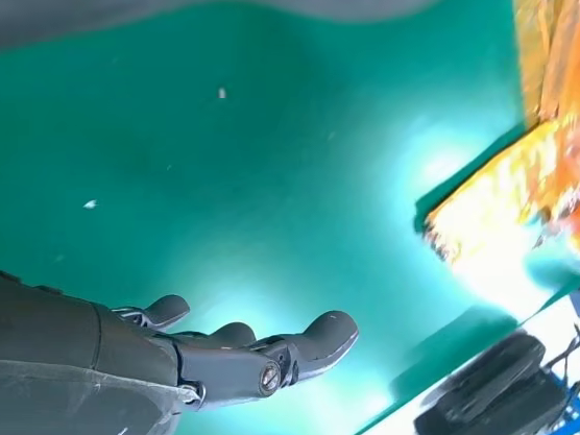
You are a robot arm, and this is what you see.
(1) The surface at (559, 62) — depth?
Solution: The camera is 32.2 centimeters from the surface at (559, 62).
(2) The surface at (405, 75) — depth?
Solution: The camera is 27.1 centimeters from the surface at (405, 75).
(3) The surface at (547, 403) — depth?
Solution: The camera is 79.8 centimeters from the surface at (547, 403).
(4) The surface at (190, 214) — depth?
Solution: The camera is 25.7 centimeters from the surface at (190, 214).
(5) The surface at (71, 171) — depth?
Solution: The camera is 20.4 centimeters from the surface at (71, 171).
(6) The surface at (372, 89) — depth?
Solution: The camera is 26.5 centimeters from the surface at (372, 89).
